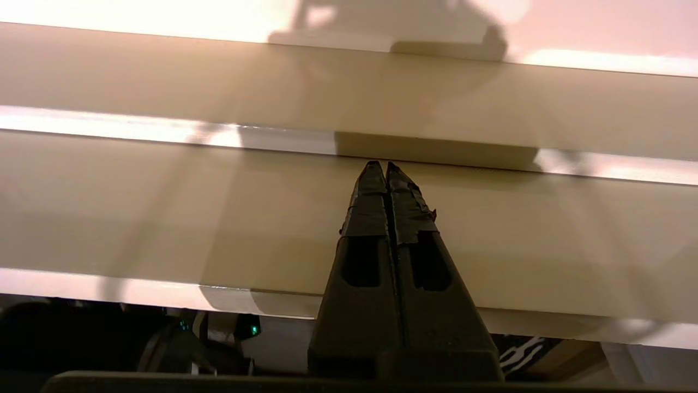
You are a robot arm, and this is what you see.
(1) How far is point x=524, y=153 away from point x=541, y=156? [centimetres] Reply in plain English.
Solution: It's about 1 cm.
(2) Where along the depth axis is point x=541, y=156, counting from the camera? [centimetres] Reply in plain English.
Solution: Maybe 18 cm.
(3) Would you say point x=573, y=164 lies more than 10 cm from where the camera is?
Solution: yes
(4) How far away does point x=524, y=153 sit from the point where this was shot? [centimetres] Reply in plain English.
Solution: Roughly 18 cm from the viewpoint.
